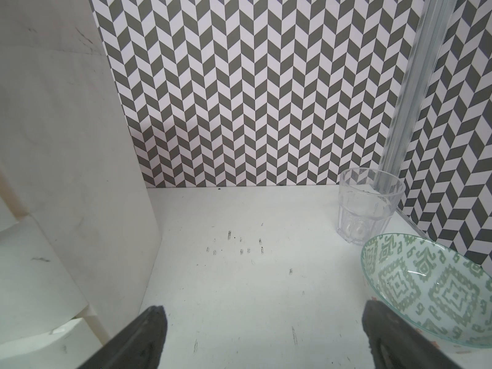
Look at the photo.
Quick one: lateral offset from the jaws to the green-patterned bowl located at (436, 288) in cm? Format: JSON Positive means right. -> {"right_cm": 20.1}
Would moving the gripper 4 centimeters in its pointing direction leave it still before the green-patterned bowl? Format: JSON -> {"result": true}
